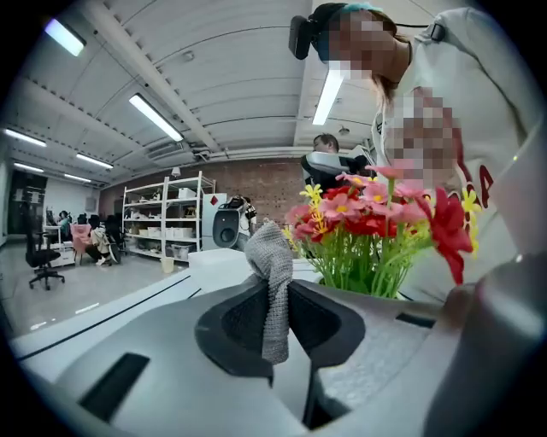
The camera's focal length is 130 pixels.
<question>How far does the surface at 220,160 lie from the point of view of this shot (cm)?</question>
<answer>Its depth is about 298.4 centimeters.</answer>
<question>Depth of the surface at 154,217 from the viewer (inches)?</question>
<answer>98.5 inches.</answer>
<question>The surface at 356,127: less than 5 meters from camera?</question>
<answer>Yes.</answer>
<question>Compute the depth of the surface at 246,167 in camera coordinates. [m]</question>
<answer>Maybe 3.083 meters.</answer>
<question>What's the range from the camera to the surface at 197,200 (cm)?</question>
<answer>246.8 centimeters.</answer>
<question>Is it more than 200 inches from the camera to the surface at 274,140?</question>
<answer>No.</answer>
